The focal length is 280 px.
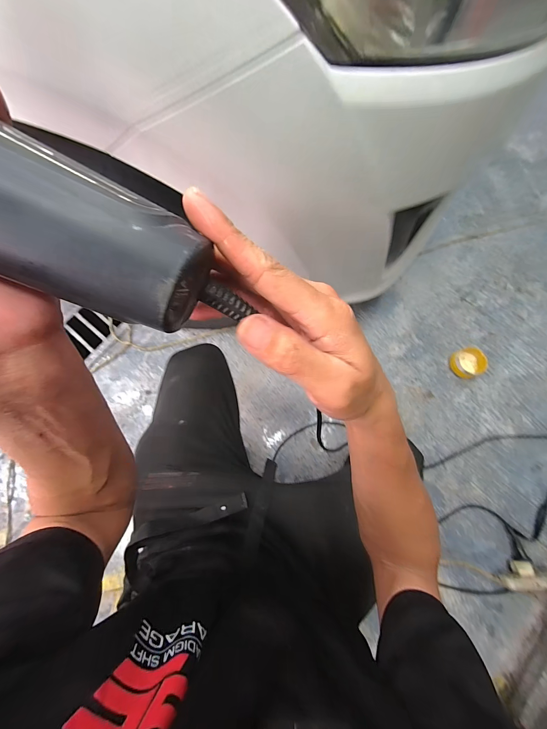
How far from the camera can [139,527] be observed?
0.442m

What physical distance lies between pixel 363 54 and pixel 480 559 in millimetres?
1005

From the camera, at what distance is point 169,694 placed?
173 mm

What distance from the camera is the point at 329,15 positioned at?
208 mm

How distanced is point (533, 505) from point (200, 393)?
928mm

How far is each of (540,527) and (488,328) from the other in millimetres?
560

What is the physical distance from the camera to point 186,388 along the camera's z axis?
1.554ft

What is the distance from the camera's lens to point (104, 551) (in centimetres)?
25.7

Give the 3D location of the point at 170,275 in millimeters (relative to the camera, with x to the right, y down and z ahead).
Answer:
(-44, -38, 120)

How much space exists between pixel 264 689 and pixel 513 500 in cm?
87.3

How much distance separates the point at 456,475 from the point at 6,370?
0.951 metres

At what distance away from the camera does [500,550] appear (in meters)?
0.720

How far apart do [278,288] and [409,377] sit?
81.3 centimetres

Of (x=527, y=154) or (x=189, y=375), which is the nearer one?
(x=189, y=375)

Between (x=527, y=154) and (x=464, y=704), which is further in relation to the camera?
(x=527, y=154)

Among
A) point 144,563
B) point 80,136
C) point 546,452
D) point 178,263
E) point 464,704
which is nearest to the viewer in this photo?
point 178,263

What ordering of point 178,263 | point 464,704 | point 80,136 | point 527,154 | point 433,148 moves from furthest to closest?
point 527,154
point 433,148
point 80,136
point 464,704
point 178,263

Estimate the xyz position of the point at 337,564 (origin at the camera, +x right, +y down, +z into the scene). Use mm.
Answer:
(105, 330, 463)

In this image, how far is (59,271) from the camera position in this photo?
0.115 meters

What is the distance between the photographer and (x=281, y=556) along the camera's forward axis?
1.509 ft

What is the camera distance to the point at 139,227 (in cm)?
11.5

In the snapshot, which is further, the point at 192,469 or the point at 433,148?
the point at 192,469

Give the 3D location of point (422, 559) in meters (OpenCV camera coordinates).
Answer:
(0.153, 0.200, 0.289)
